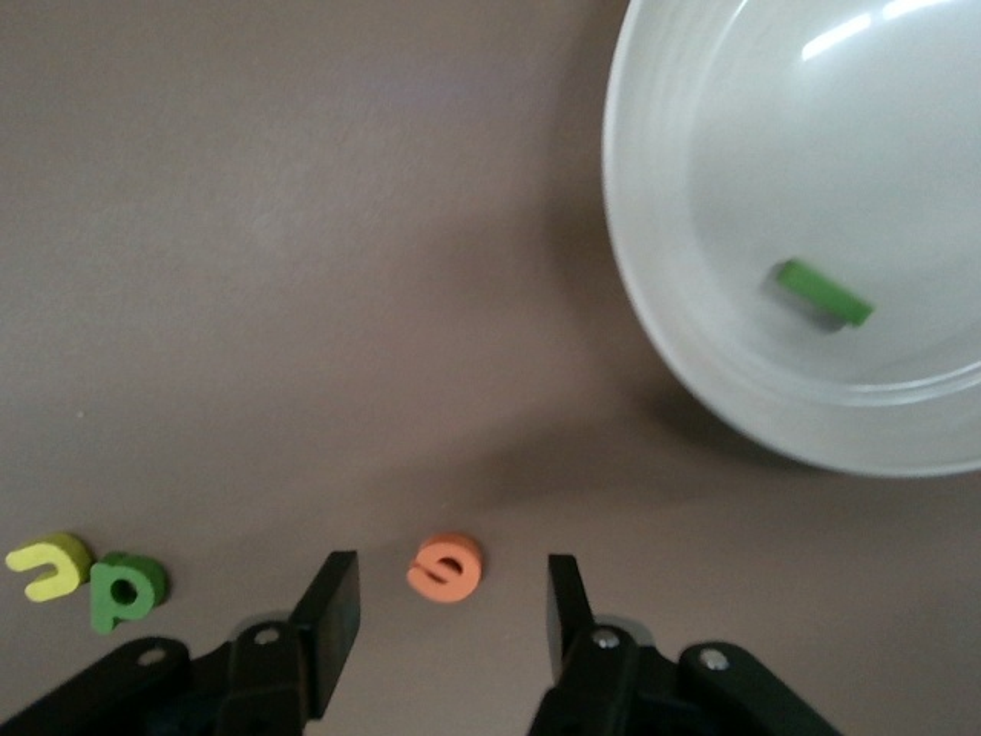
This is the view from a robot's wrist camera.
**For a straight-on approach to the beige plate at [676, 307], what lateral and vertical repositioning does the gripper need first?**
Move 6.6 cm right and 7.6 cm up to align with the beige plate at [676, 307].

